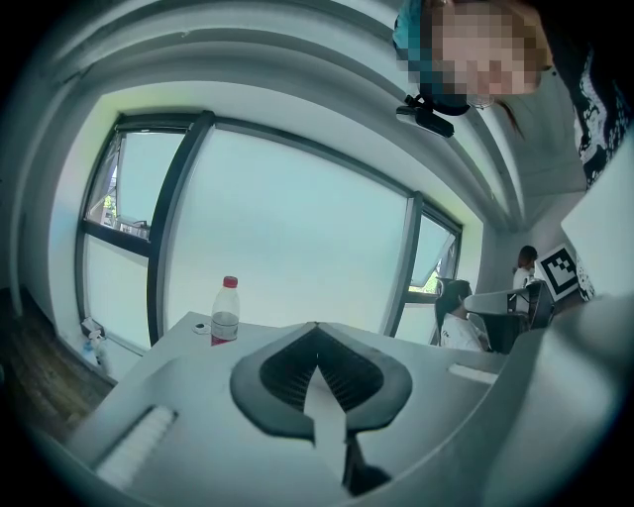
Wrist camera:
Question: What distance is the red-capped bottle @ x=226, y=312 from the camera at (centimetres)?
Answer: Close to 26.7 cm.

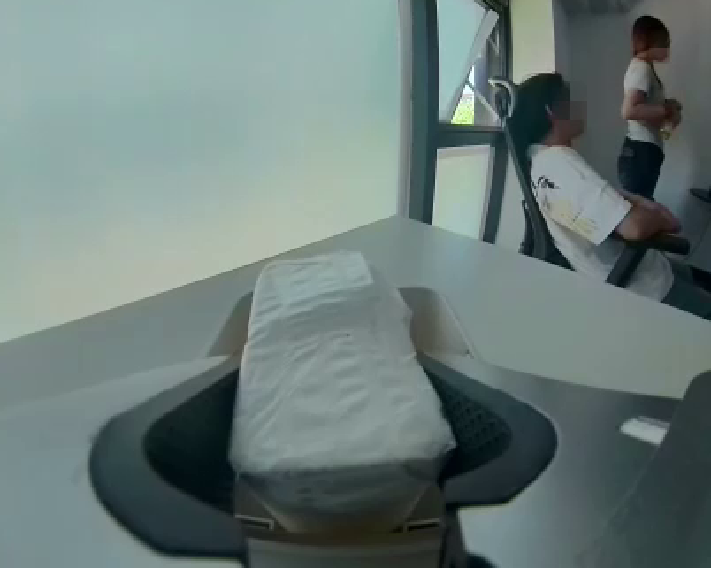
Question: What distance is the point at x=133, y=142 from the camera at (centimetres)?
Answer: Close to 38.2 cm.

